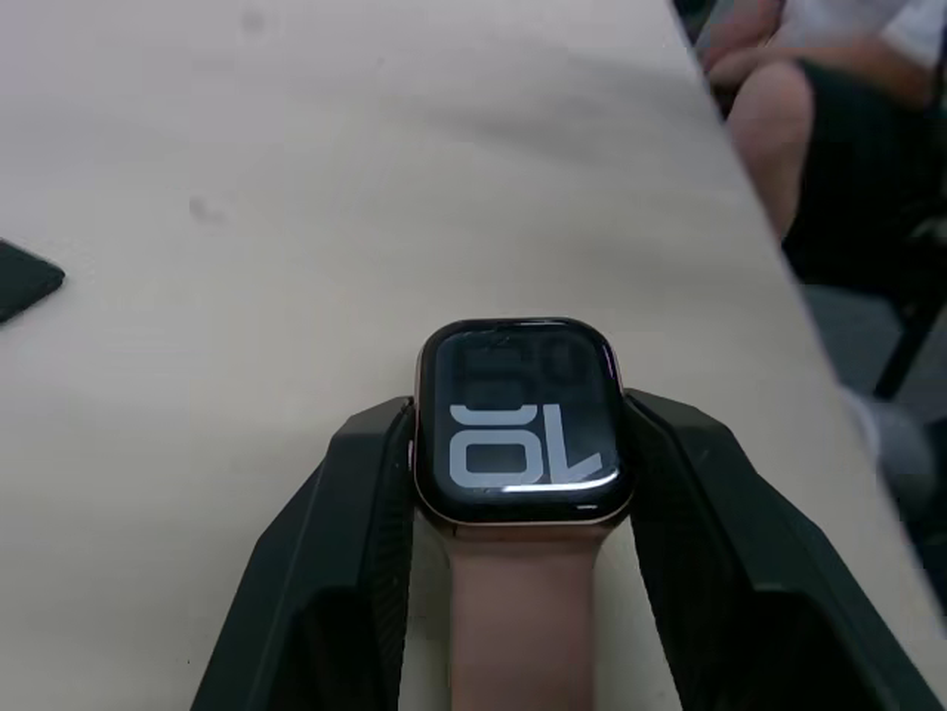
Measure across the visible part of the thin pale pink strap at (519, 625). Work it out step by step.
Physical size ≈ 2.1 cm
Edges: (453, 625), (592, 625)
Size in the image = 592 - 453 = 139 px
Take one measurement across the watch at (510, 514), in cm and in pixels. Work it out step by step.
Physical size ≈ 2.9 cm
Edges: (426, 514), (625, 514)
Size in the image = 625 - 426 = 199 px
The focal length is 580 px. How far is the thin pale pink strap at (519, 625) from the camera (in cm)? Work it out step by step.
Depth = focal length × physical size / size in the image = 580 × 2.1 / 139 = 8.8 cm
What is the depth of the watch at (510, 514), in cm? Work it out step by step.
Depth = focal length × physical size / size in the image = 580 × 2.9 / 199 = 8.5 cm
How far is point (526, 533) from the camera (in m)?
0.086
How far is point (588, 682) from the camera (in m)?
0.086
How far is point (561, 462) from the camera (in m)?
0.087
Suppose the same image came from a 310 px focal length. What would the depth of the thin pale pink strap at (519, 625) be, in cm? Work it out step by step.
Depth = focal length × physical size / size in the image = 310 × 2.1 / 139 = 4.7 cm
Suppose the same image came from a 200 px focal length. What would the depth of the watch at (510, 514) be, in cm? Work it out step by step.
Depth = focal length × physical size / size in the image = 200 × 2.9 / 199 = 2.9 cm
